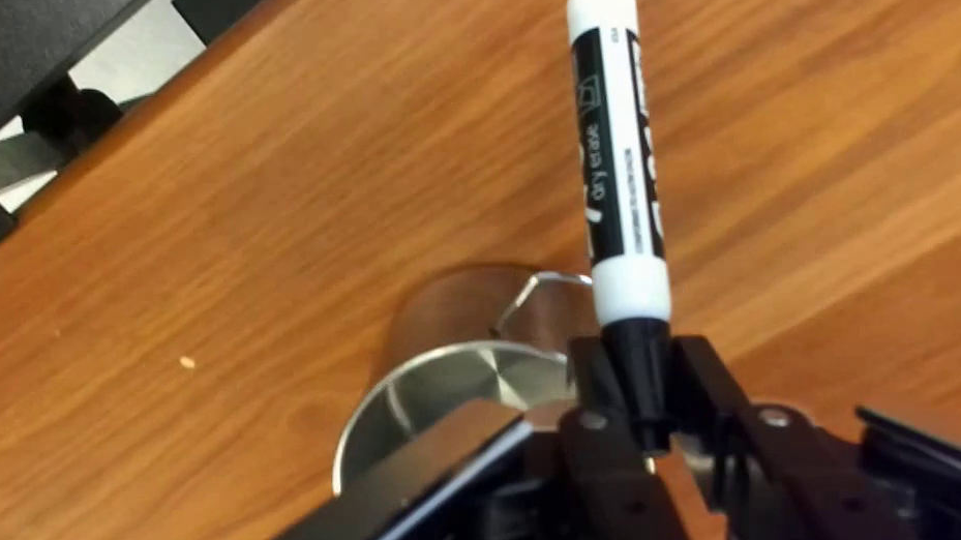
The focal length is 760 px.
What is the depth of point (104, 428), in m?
0.308
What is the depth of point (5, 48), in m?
0.269
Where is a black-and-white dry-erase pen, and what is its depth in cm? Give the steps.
Pixel: (629, 273)
Edge pixels: (586, 203), (656, 196)
Size in the image = √((656 − 586)² + (203 − 196)²) = 70 px
True size ≈ 1.6 cm
Distance = focal length × true size / size in the image = 760 × 1.6 / 70 = 17.4 cm
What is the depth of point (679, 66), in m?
0.247
